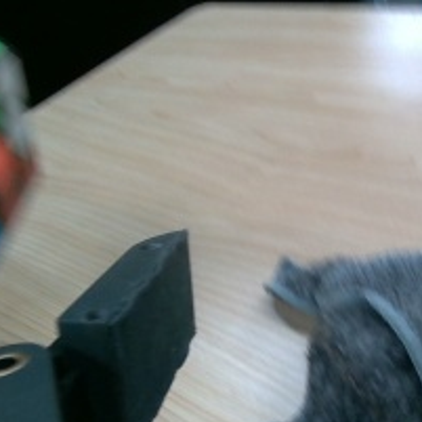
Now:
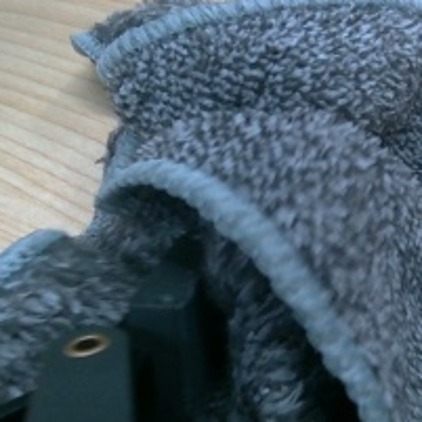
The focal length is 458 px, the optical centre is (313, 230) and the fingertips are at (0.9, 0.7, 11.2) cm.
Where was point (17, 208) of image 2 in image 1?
[245, 385]
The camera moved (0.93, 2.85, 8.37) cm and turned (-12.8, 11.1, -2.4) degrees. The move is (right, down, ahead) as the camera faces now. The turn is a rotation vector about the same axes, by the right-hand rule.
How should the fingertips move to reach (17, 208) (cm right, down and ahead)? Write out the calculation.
Same point in image 1: (245, 385)
Lens distortion: small
Without the rotation = (245, 385) rotated by (12.8, -11.1, 2.4) degrees = (151, 277)
Disparity in x = 151 − 17 = 134 px
Pixels from centre = 151 − 313 = -162 px
Depth = (focal length × move right − pixels from centre × move ahead) ÷ disparity = (458 × 0.93 − (-162) × 8.37) ÷ 134 = (425.94 − (-1355.94)) ÷ 134 = 1781.88 ÷ 134 = 13.3 cm
Right of the camera = (x − centre x) × depth ÷ focal length = (17 − 313) × 13.3 ÷ 458 = -8.6 cm
Down from the camera = (y − centre y) × depth ÷ focal length = (208 − 230) × 13.3 ÷ 458 = -0.6 cm
From the fingertips = (right, down, depth) − fingertips = (-8.6, -0.6, 13.3) − (0.9, 0.7, 11.2) = (-9.5, -1.3, 2.1) cm
If I closed now, would that point be between the fingertips? no
